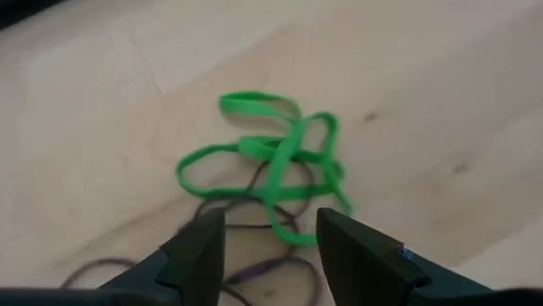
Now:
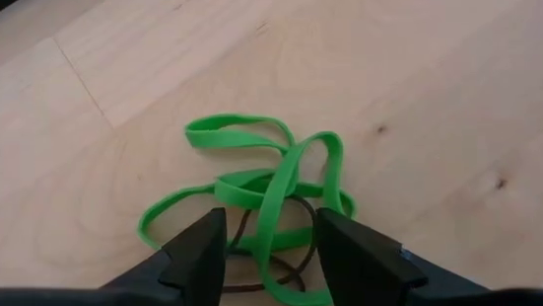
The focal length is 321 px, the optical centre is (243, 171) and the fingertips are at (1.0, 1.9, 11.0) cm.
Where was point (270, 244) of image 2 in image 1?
[276, 195]
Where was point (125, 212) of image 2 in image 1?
[165, 157]
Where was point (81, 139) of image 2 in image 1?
[135, 99]
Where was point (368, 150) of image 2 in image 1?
[358, 130]
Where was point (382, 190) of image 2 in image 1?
[368, 162]
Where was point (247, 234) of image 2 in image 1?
[260, 184]
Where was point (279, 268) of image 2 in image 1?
[280, 214]
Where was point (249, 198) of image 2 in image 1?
[269, 154]
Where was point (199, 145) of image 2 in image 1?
[227, 111]
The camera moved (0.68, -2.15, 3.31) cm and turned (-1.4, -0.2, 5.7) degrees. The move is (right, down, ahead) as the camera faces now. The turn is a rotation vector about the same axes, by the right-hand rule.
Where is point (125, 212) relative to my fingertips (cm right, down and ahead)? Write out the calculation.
Same point in image 1: (165, 157)
Lens distortion: small
With the camera's turn undone = (165, 157) rotated by (1.4, 0.2, -5.7) degrees = (165, 157)
Shift in y = 157 - 212 = -55 px
Pixels from centre = 157 - 171 = -14 px
Depth = (focal length × move down - pixels from centre × move ahead) / shift = (321 × (-2.15) - (-14) × 3.31) / (-55) = (-690.15 - (-46.34)) / (-55) = -643.81 / (-55) = 11.7 cm
Right of the camera = (x - centre x) × depth / focal length = (125 - 243) × 11.7 / 321 = -4.3 cm
Down from the camera = (y - centre y) × depth / focal length = (212 - 171) × 11.7 / 321 = 1.5 cm
Offset = (right, down, depth) - fingertips = (-4.3, 1.5, 11.7) - (1.0, 1.9, 11.0) = (-5.3, -0.4, 0.7) cm
Would closing now pinch that exact spot? no
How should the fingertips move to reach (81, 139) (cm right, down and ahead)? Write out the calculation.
Same point in image 1: (135, 99)
Lens distortion: small
With the camera's turn undone = (135, 99) rotated by (1.4, 0.2, -5.7) degrees = (129, 102)
Shift in x = 129 - 81 = 48 px
Pixels from centre = 129 - 243 = -114 px
Depth = (focal length × move right - pixels from centre × move ahead) / shift = (321 × 0.68 - (-114) × 3.31) / 48 = (218.28 - (-377.34)) / 48 = 595.62 / 48 = 12.4 cm
Right of the camera = (x - centre x) × depth / focal length = (81 - 243) × 12.4 / 321 = -6.3 cm
Down from the camera = (y - centre y) × depth / focal length = (139 - 171) × 12.4 / 321 = -1.2 cm
Offset = (right, down, depth) - fingertips = (-6.3, -1.2, 12.4) - (1.0, 1.9, 11.0) = (-7.3, -3.1, 1.4) cm
Would closing now pinch that exact spot? no
